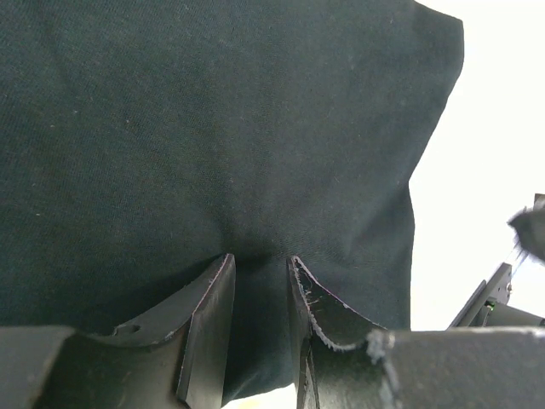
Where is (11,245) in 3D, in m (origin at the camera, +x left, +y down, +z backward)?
(0.083, 0.012, -0.102)

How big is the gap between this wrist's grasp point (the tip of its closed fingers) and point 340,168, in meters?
0.073

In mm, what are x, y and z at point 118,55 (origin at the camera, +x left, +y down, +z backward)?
(54, -51, -111)

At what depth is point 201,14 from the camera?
124 millimetres

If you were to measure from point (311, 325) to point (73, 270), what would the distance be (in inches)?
3.42

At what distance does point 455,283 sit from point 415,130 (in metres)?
0.234

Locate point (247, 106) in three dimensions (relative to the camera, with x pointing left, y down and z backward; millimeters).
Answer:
(13, -44, -144)

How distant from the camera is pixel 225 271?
12.1cm

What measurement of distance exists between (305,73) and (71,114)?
103mm

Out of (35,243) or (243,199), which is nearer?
(35,243)

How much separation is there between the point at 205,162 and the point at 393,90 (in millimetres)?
129

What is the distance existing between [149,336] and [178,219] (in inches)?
2.81

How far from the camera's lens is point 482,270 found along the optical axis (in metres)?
0.424

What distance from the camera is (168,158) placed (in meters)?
0.126

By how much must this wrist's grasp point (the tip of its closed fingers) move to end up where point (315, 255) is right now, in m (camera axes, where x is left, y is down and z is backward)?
(-0.029, 0.002, -0.033)

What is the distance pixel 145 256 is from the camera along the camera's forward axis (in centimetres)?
12.6

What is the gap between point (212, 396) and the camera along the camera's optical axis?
96 millimetres

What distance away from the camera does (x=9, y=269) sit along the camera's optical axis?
0.337 ft

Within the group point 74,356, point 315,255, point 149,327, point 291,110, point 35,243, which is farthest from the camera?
point 315,255

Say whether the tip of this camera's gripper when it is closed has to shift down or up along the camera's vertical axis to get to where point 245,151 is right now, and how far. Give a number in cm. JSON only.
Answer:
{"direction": "up", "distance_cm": 4.9}

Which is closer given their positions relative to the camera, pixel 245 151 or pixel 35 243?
pixel 35 243

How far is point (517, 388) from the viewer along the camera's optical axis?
0.030m

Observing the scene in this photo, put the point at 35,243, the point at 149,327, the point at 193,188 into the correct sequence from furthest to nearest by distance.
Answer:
the point at 193,188 → the point at 35,243 → the point at 149,327

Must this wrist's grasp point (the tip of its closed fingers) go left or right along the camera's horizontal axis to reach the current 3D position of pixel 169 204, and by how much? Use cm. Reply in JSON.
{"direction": "left", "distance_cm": 3.4}

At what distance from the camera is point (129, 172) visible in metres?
0.118

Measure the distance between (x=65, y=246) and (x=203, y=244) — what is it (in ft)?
0.164

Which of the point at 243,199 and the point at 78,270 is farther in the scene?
the point at 243,199
